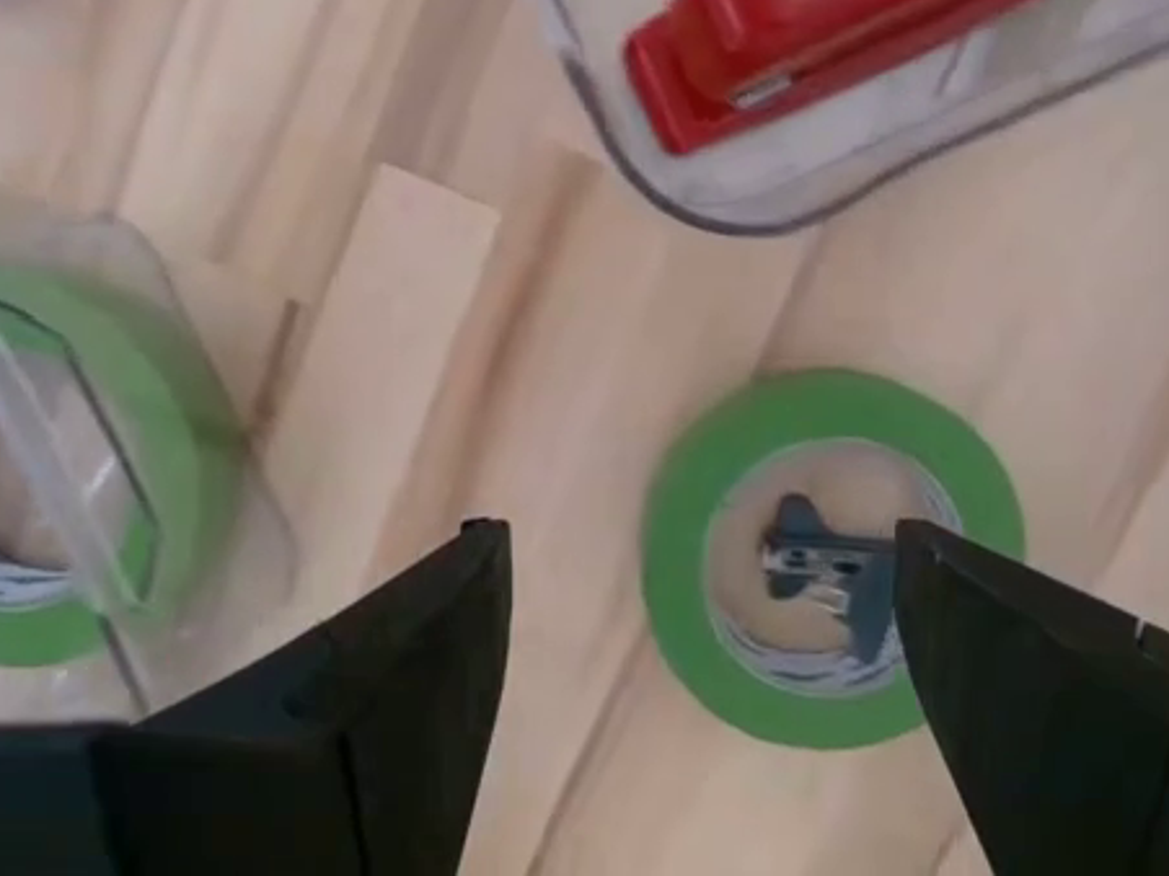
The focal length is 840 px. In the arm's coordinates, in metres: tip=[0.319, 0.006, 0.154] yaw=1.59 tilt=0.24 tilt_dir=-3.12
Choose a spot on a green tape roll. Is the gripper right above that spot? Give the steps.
Green tape roll: at (800, 409)
Where the gripper would land: (667, 421)
Gap right in the image ≈ 0.039 m
Gap up in the image ≈ 0.006 m
Image right, in the arm's axes = (cos(yaw), sin(yaw)) = (cos(1.59), sin(1.59)) = (-0.019, 1.000)
Image up, in the arm's axes = (-sin(yaw), cos(yaw)) = (-1.000, -0.019)
Move = gap right × image right + gap up × image up = 0.039 × (-0.019, 1.000) + 0.006 × (-1.000, -0.019) = (-0.007, 0.039) m
Target = tip + move = (0.319, 0.006) + (-0.007, 0.039) = (0.312, 0.045) m
Distance to move = √((-0.007)² + 0.039²) = 0.040 m
Lined up (within 0.02 m)? 0.040 ≥ 0.02, so no
